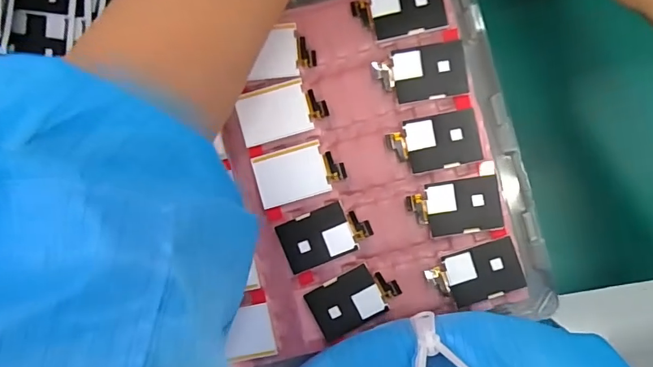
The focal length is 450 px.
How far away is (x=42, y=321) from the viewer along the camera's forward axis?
0.129 meters

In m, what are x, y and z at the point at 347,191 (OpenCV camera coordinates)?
(0.014, 0.006, 0.295)

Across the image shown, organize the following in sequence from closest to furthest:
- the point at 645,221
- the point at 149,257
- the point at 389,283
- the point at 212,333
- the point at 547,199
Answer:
1. the point at 149,257
2. the point at 212,333
3. the point at 389,283
4. the point at 645,221
5. the point at 547,199

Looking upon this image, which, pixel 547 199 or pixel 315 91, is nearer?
pixel 315 91

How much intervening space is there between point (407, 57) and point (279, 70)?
0.085m

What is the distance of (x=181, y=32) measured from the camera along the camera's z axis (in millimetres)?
201

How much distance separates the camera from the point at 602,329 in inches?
39.48

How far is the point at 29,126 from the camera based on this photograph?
0.497 ft

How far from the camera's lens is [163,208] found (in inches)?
6.25

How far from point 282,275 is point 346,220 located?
5.8 cm

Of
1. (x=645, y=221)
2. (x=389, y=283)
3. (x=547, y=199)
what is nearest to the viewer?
(x=389, y=283)

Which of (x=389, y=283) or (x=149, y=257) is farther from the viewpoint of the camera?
(x=389, y=283)

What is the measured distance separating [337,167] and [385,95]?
0.058 metres

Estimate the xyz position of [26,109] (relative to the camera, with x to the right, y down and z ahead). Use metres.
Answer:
(-0.097, -0.024, 0.153)

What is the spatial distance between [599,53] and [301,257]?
324 millimetres

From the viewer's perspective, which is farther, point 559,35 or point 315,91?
point 559,35

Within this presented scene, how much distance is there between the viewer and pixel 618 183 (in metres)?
0.388

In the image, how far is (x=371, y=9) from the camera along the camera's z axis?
29.4 centimetres

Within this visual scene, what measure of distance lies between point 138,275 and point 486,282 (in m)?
0.211

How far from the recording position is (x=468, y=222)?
0.280 m

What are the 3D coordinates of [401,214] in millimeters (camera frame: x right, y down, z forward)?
(50, 21, 290)

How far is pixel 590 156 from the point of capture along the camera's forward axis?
40.4 cm

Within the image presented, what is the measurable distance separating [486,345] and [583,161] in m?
0.267
